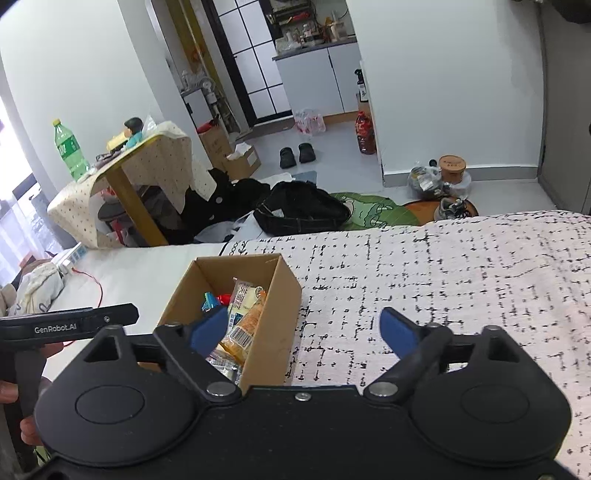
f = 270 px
<question>Say the depth of the spot at (407, 181). A rough figure will do.</question>
<answer>1338 mm</answer>
<question>Find the depth of the spot at (254, 33). A rough figure will do.</question>
<answer>2299 mm</answer>
<question>Distance of the spot at (106, 60) relative to the spot at (180, 293)? A rough figure will do.</question>
<answer>1677 mm</answer>
<question>Could you tell me how far apart the spot at (254, 33) and the spot at (101, 365) really are? A rough figure will do.</question>
<answer>3237 mm</answer>
<question>How far away from the viewer does the spot at (101, 365) sit? A rough figure will do.</question>
<answer>53 mm</answer>
<question>distance from the spot at (390, 150) to the spot at (407, 181)? A rough figure will do.</question>
<answer>184 mm</answer>
